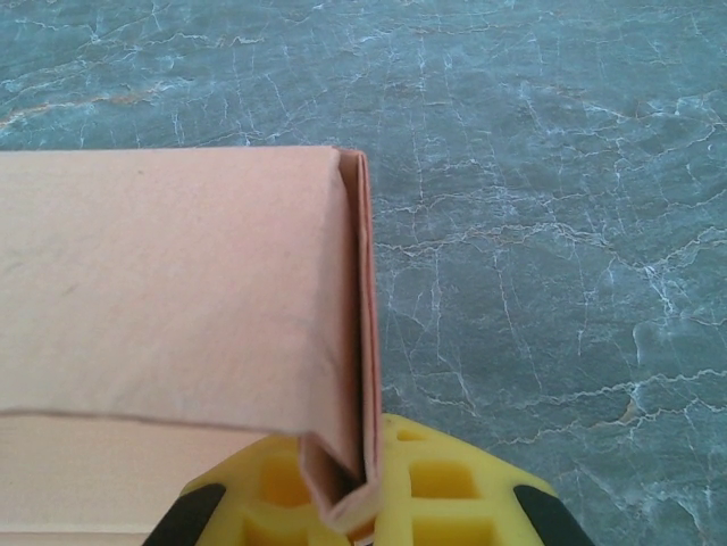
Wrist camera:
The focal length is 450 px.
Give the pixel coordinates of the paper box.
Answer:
(172,284)
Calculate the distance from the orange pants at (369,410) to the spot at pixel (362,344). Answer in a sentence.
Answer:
I can't spot any orange pants.
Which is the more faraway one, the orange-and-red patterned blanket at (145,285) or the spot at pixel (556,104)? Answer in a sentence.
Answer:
I don't see the orange-and-red patterned blanket anywhere in the frame.
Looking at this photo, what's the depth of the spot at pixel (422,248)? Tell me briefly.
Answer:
Maybe 16.9 centimetres.
